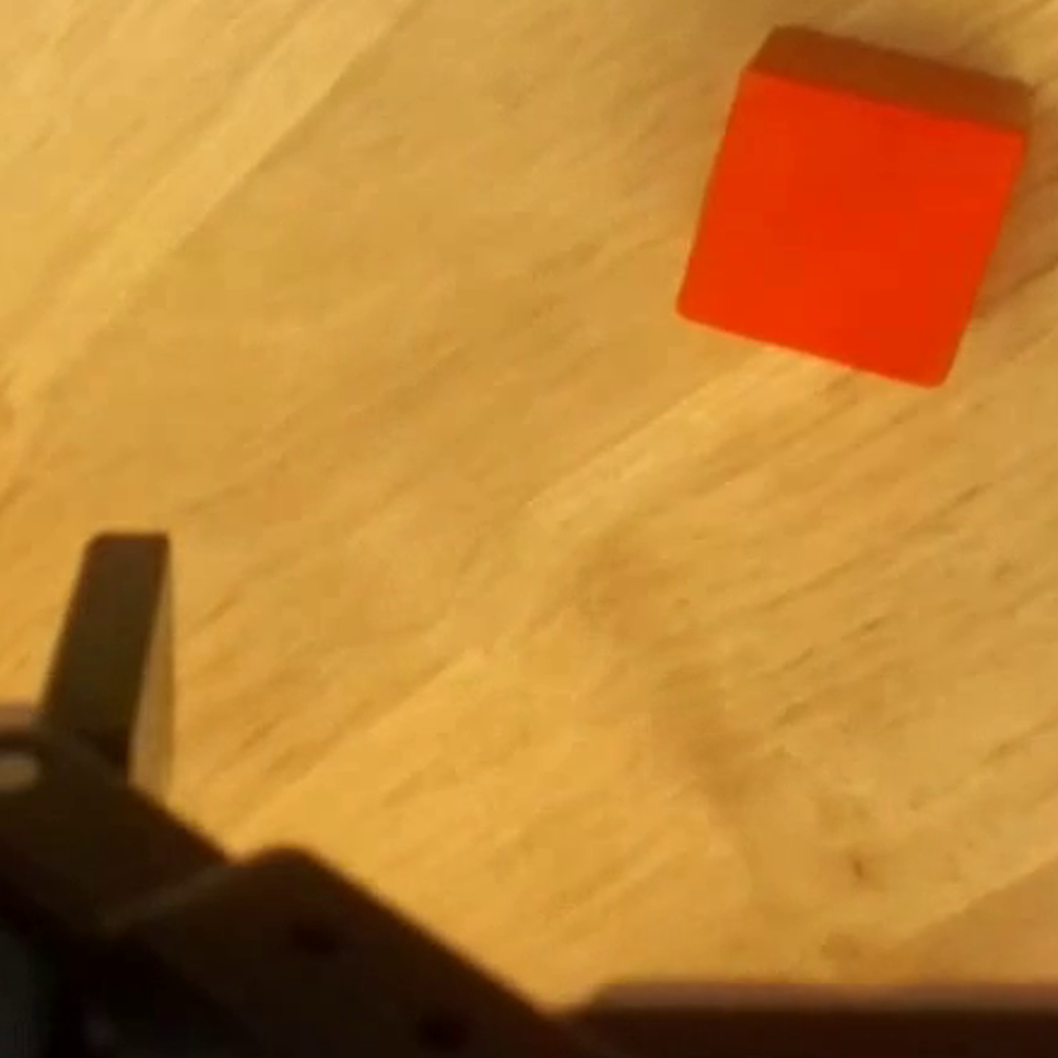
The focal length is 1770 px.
the orange block at pixel column 873, row 148 width ... 3 cm
